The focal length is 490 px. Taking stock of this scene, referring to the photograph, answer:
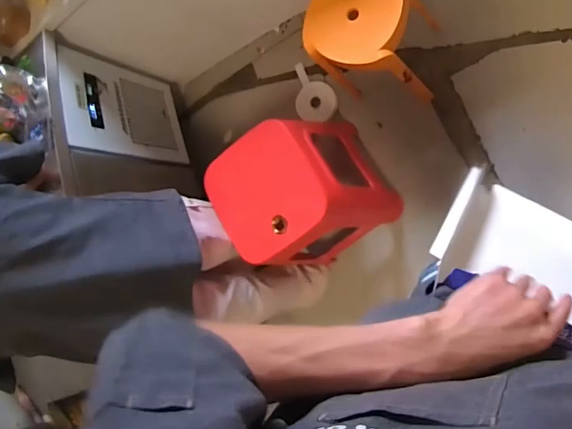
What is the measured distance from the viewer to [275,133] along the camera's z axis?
3.727 feet

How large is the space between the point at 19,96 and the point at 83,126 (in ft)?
0.678

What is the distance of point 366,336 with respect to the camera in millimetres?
369

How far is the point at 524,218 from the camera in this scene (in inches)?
25.97

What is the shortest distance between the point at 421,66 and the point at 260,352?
134.4 cm

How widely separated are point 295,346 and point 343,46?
0.913 metres

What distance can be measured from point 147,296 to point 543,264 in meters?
0.679

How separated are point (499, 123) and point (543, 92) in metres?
0.174

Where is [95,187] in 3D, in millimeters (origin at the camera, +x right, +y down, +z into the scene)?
(-541, -43, 1300)

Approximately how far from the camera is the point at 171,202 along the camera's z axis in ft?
3.513

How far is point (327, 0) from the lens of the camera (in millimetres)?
1157

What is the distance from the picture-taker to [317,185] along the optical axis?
114.7 cm

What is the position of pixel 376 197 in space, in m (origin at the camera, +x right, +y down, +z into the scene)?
(0.252, -0.048, 1.354)

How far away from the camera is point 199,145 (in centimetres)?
191.1

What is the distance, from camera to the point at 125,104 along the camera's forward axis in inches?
57.41

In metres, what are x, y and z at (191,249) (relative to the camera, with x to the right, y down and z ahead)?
(-0.194, 0.075, 0.985)

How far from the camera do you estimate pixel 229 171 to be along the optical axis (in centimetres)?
123.1
